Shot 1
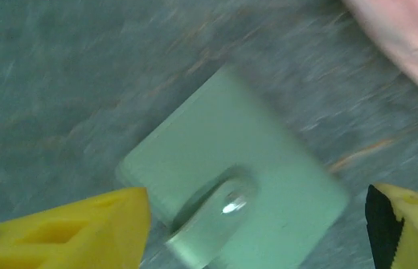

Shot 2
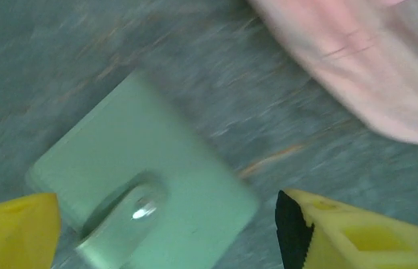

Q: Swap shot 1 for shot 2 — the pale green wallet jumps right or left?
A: left
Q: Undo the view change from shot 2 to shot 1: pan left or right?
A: right
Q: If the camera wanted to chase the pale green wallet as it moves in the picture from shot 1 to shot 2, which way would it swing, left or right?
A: left
